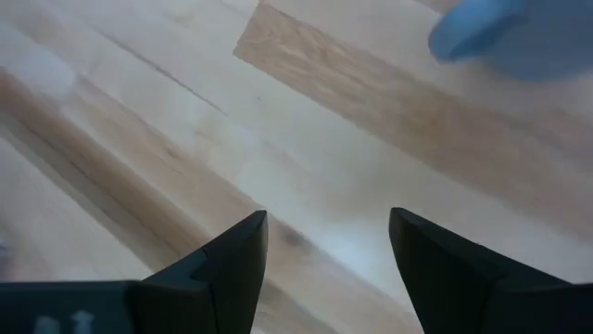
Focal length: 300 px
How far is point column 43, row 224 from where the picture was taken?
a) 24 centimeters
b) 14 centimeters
a) 24 centimeters
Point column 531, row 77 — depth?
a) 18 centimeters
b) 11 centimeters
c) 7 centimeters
a) 18 centimeters
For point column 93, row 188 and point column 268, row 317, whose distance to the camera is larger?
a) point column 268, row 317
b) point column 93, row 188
b) point column 93, row 188
